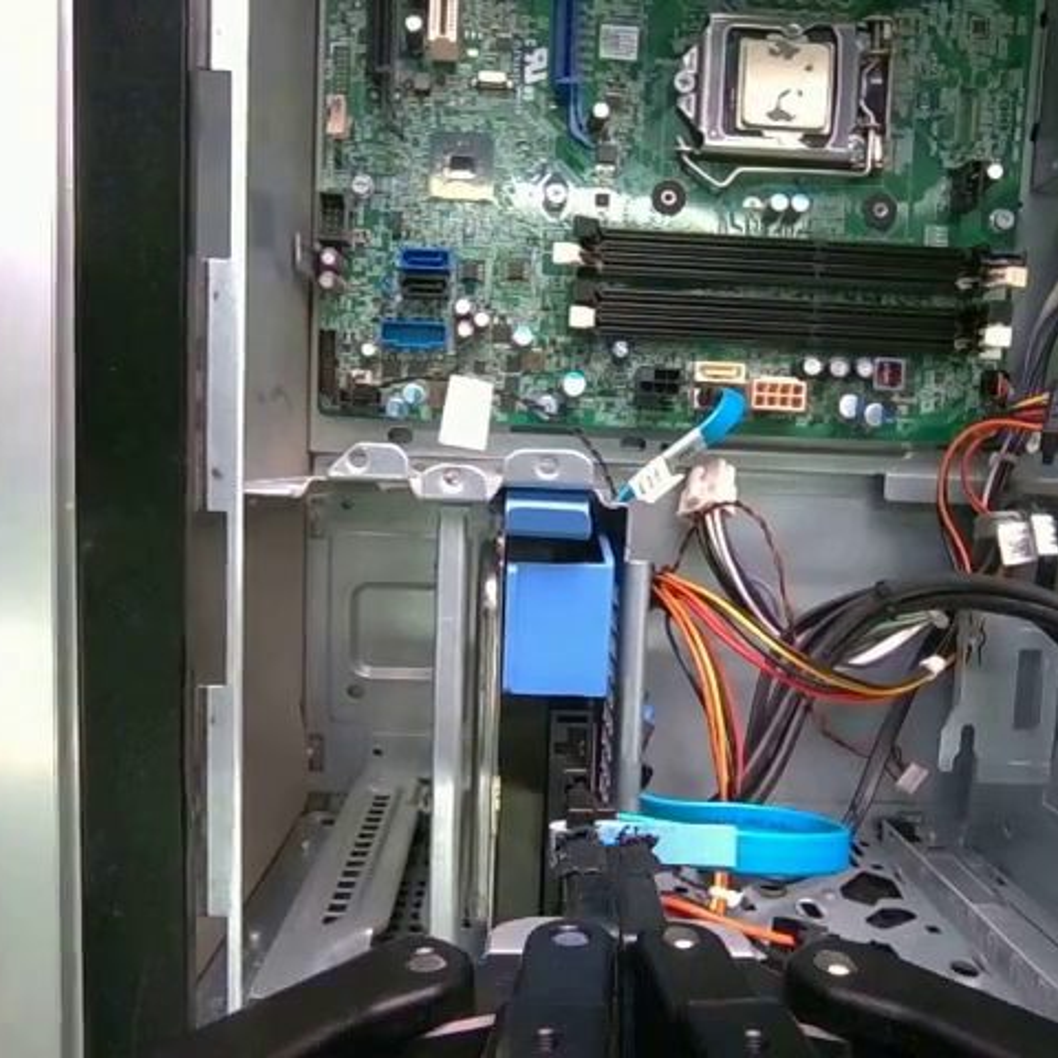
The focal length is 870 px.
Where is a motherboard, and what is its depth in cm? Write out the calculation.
Location: (616, 210)
Edges: (316, 197), (1019, 224)
Span in pixels = sqrt((1019 - 316)^2 + (224 - 197)^2) = 704 px
Physical span: about 25.0 cm
Depth = focal length * physical span / span in pixels = 870 * 25.0 / 704 = 30.9 cm
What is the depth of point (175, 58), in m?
0.15
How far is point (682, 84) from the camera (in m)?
0.30
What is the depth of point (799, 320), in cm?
30.8
